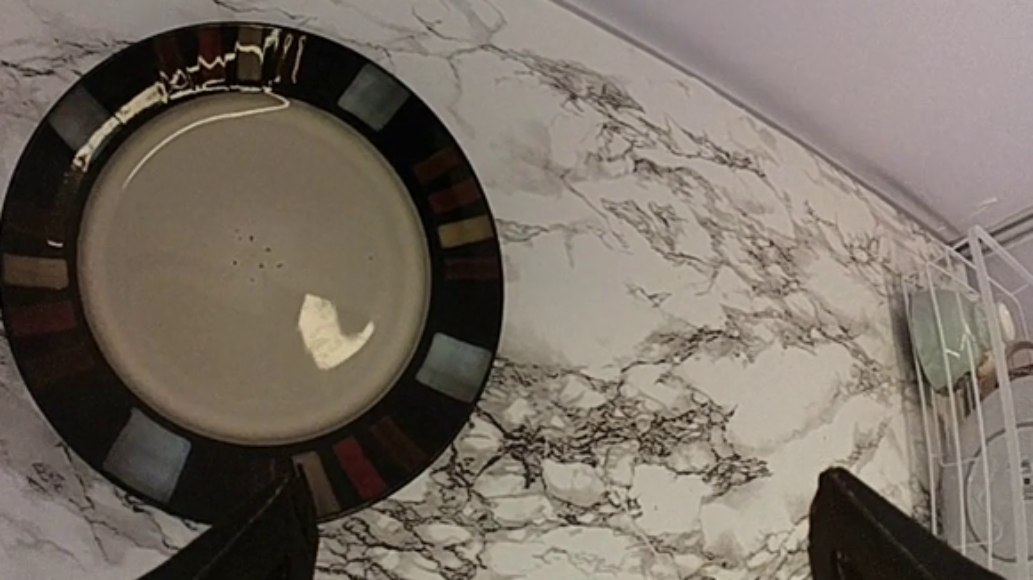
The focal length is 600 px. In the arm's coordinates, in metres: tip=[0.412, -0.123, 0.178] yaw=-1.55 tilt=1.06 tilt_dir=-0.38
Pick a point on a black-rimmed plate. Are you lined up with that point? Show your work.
Black-rimmed plate: pixel (249, 253)
Spot straight below the gripper: (345, 499)
Offset right in the image ≈ -0.049 m
Offset up in the image ≈ 0.096 m
Image right, in the arm's axes = (cos(yaw), sin(yaw)) = (cos(-1.55), sin(-1.55)) = (0.021, -1.000)
Image up, in the arm's axes = (-sin(yaw), cos(yaw)) = (1.000, 0.021)
Move = offset right * image right + offset up * image up = -0.049 * (0.021, -1.000) + 0.096 * (1.000, 0.021) = (0.095, 0.051) m
Goal = tip + move = (0.412, -0.123) + (0.095, 0.051) = (0.507, -0.072) m
Length of the move = sqrt(0.095^2 + 0.051^2) = 0.108 m
Lined up (within 0.02 m)? 0.108 >= 0.02, so no
